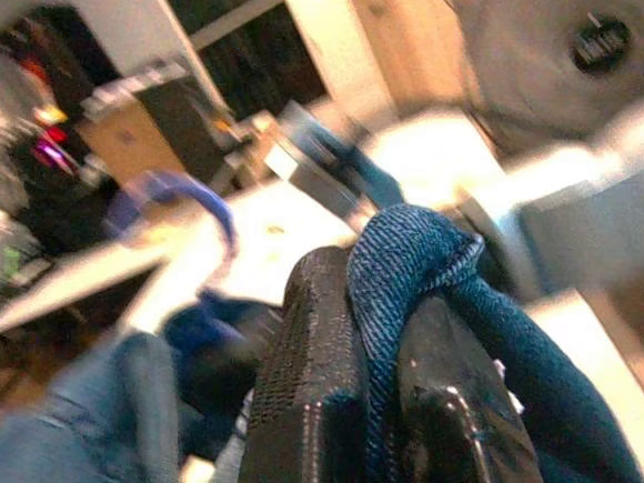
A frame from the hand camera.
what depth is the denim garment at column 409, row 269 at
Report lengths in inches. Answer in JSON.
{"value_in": 2.8}
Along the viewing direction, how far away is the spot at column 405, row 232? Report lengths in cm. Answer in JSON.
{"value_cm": 7.4}
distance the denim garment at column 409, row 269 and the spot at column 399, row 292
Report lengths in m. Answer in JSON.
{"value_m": 0.005}
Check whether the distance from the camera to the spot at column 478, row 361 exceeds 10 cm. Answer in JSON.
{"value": false}
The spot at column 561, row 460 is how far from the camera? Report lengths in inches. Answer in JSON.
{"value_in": 4.0}
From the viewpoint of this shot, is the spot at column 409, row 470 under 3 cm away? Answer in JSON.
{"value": false}
